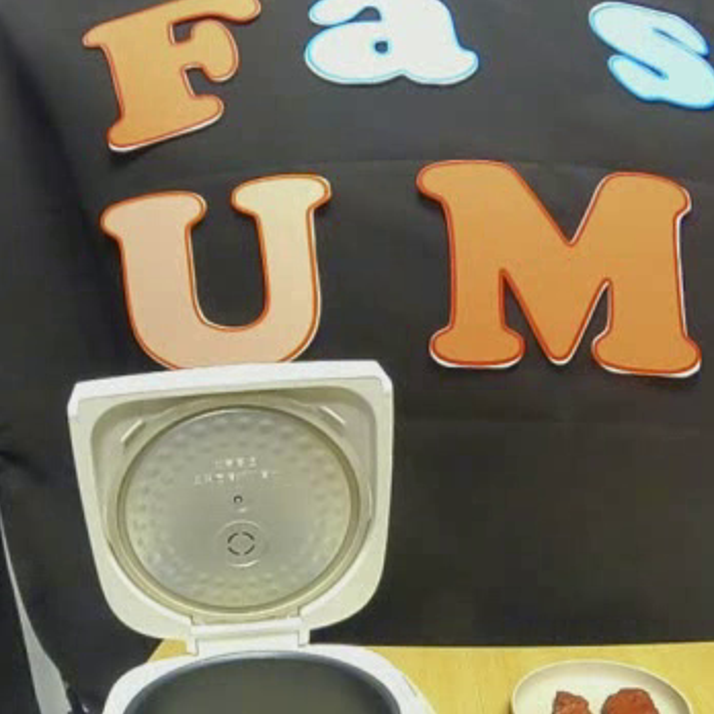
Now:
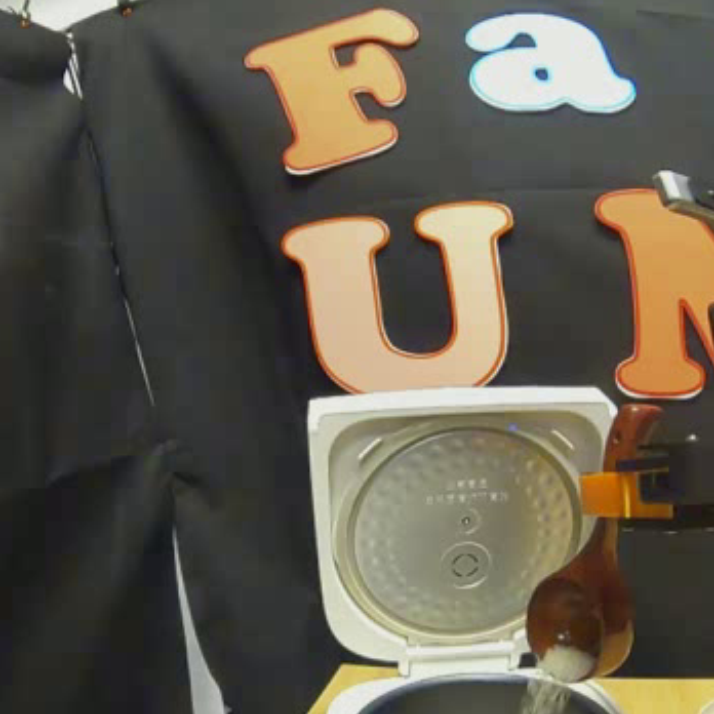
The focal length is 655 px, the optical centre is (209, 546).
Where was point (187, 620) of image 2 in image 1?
[18, 598]
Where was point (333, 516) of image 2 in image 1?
[102, 497]
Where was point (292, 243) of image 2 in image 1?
[111, 219]
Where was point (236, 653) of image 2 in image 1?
[65, 629]
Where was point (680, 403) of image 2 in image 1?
[497, 372]
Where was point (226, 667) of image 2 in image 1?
[59, 644]
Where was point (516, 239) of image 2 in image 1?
[334, 211]
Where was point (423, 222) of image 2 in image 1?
[240, 196]
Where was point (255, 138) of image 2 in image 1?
[83, 116]
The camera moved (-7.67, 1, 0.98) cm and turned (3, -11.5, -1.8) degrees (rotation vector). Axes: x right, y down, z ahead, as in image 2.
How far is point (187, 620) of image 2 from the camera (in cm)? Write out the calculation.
Same point in image 1: (18, 598)
Lens distortion: too large to triangulate
Estimated depth ≈ 114.3 cm
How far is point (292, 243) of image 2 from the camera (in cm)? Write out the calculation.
Same point in image 1: (111, 219)
Lens distortion: too large to triangulate
Estimated depth ≈ 86.3 cm
